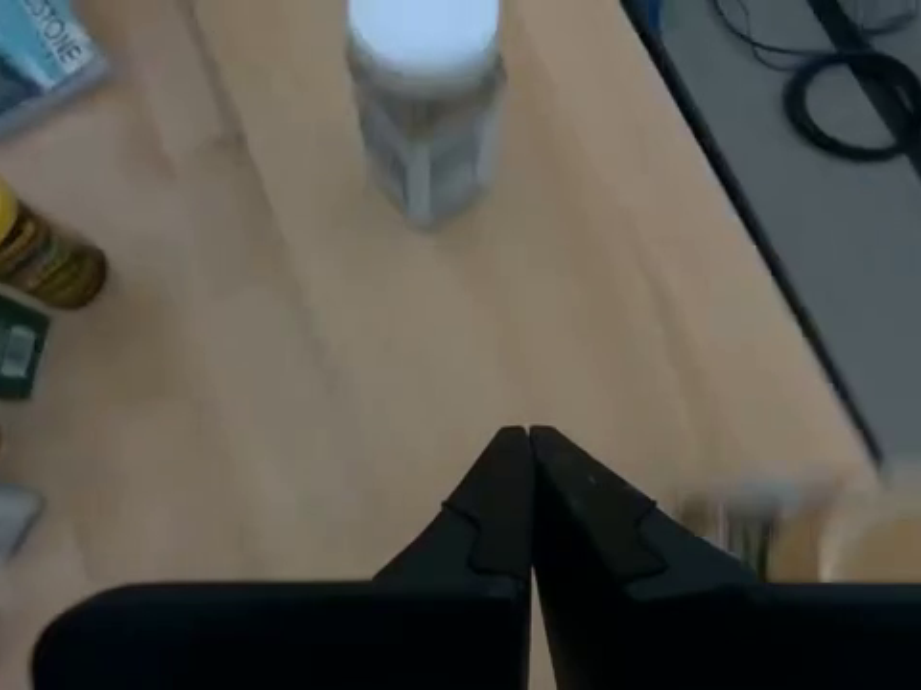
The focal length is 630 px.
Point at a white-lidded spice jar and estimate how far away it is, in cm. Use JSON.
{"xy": [428, 73], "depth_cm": 18.8}
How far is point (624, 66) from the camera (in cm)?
30.4
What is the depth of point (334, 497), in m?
0.395
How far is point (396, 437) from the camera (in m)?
0.261
